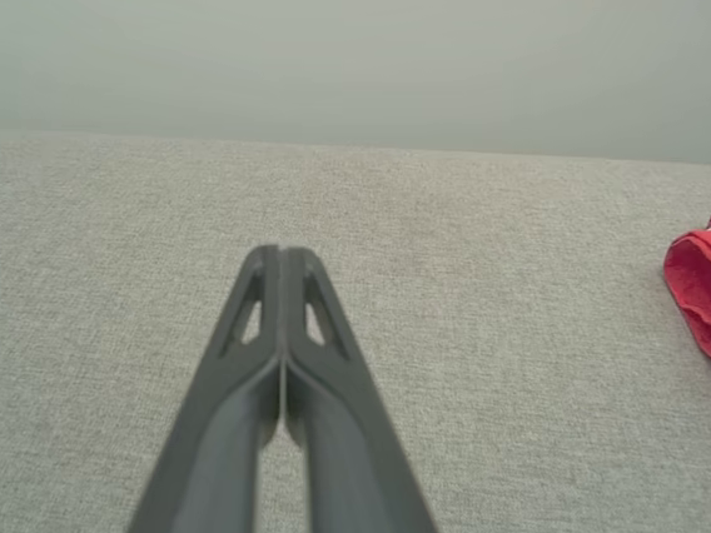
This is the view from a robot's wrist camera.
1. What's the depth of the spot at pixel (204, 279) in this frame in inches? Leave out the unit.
12.6
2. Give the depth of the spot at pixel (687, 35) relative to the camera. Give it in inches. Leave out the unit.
24.1
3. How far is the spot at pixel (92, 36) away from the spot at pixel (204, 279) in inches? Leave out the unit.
18.8
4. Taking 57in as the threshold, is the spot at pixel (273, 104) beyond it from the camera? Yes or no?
No
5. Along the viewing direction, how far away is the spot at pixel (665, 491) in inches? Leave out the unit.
10.0
